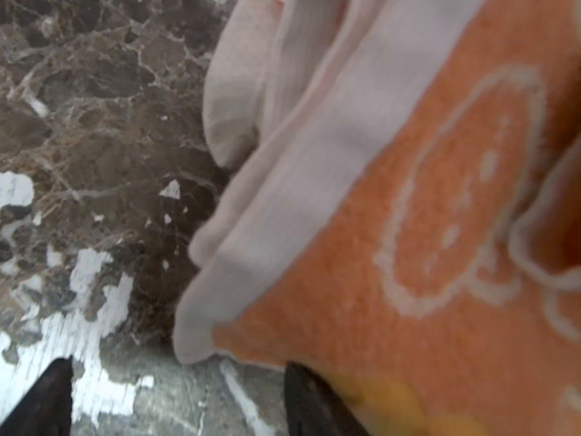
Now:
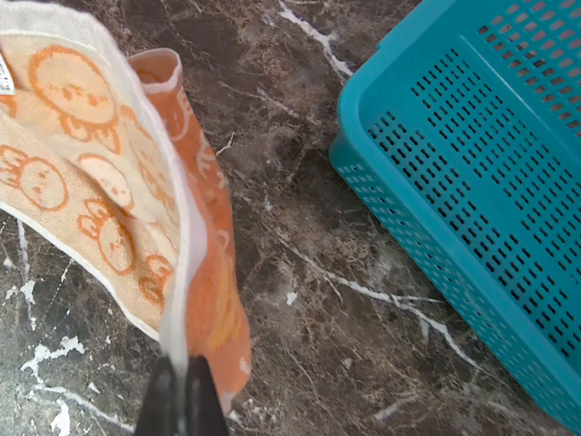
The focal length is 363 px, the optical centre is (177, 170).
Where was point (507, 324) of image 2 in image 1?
out of view
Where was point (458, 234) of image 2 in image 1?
out of view
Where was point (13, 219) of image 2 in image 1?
[223, 392]
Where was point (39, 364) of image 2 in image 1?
out of view
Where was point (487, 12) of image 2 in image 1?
out of view
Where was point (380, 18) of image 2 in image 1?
out of view
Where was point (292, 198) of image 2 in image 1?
out of view
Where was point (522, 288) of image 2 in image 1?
out of view
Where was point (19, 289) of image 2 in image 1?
out of view
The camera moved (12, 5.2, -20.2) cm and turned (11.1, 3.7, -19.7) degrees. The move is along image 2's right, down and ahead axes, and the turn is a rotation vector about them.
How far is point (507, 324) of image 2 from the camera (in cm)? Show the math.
In image 1: out of view, so can't triangulate
Estimated depth ≈ 21.8 cm
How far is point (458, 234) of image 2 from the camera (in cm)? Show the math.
In image 1: out of view, so can't triangulate
Estimated depth ≈ 33.0 cm
